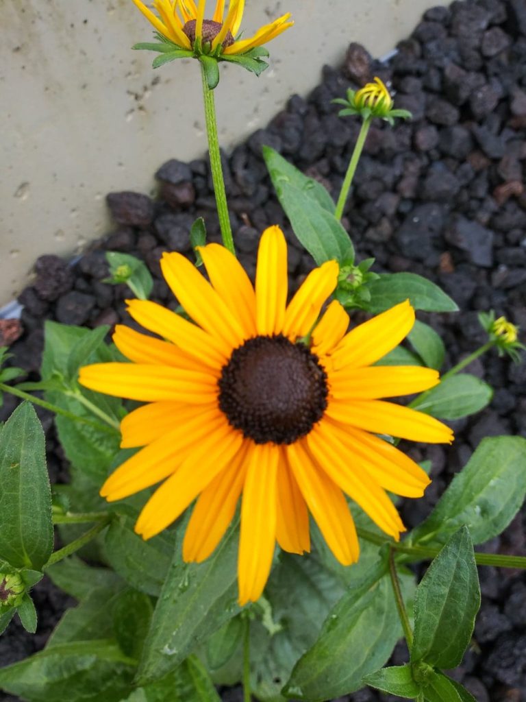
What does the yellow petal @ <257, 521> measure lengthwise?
2.7 cm.
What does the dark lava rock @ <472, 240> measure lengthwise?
1.9 cm.
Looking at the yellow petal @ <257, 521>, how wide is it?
0.6 cm.
